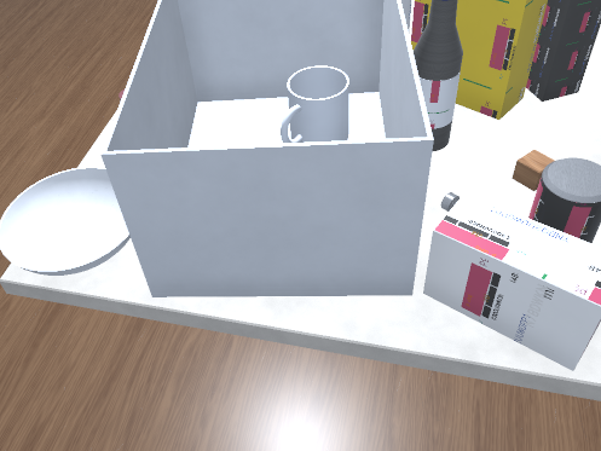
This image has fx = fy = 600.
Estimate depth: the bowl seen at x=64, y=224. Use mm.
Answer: 789 millimeters
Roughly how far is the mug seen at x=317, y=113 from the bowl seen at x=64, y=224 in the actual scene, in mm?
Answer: 374 millimeters
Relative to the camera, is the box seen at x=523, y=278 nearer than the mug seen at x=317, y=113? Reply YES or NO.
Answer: YES
